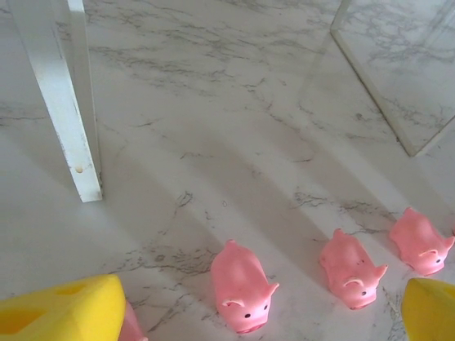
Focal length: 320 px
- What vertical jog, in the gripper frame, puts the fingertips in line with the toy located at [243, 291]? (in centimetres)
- down 5.5 centimetres
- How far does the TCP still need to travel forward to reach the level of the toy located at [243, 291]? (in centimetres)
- approximately 5.3 centimetres
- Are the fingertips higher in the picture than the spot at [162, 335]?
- yes
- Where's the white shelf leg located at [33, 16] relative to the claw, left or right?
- left
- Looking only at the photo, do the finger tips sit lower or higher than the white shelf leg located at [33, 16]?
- lower
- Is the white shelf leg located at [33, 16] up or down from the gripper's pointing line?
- up
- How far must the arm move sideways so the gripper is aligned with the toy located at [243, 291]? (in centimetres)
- left 1.1 centimetres
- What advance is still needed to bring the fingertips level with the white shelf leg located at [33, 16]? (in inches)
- approximately 2.0 inches
